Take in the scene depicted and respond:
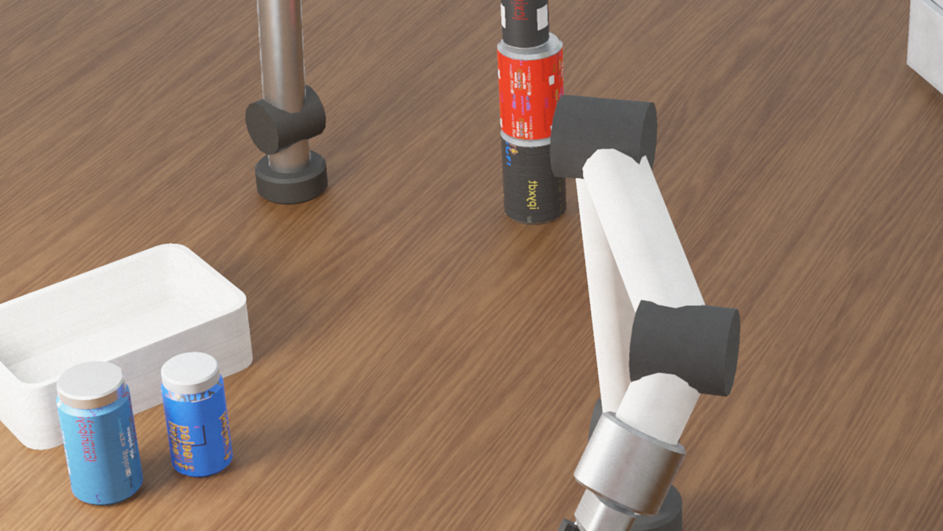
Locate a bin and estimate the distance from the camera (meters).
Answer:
[114,325], 2.433 meters

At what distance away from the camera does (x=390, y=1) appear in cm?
314.4

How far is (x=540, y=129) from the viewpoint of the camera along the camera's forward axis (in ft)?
8.254

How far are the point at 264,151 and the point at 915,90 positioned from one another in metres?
0.845

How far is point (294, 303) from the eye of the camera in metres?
2.461

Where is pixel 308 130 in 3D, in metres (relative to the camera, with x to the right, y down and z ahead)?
(-0.194, -0.160, 2.627)

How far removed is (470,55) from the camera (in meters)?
2.982

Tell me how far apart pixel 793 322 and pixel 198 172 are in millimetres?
792

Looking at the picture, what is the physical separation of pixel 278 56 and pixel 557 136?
879mm

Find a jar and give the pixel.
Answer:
(99, 433)

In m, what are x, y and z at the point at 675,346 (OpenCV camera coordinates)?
(0.152, 0.060, 1.648)

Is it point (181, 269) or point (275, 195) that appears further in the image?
point (275, 195)

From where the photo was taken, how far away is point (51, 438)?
2.239 m

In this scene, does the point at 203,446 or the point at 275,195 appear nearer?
the point at 203,446

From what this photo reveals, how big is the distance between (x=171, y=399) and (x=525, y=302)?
47.0cm

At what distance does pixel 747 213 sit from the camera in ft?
8.478

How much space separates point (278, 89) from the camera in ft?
8.488

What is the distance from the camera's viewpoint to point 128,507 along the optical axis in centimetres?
215.3

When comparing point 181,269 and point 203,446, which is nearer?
point 203,446
